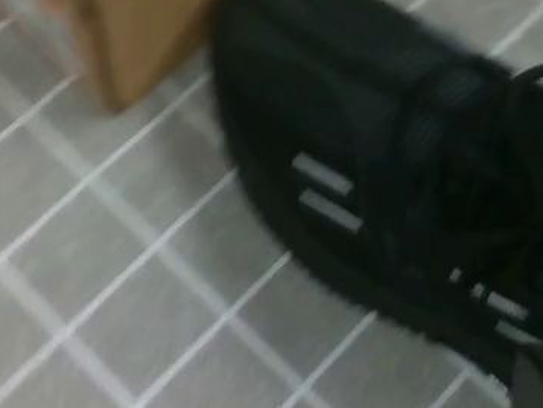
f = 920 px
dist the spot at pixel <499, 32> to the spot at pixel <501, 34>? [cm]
Somewhere around 0.1 cm.
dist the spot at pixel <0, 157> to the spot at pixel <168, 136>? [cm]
Somewhere around 6.8 cm.
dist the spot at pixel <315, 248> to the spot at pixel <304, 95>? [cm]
Somewhere around 5.6 cm.
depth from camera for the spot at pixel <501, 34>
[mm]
It's 390 mm away.
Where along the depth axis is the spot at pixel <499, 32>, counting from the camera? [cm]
39.0 cm, roughly.
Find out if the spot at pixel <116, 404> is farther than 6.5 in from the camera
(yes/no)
yes
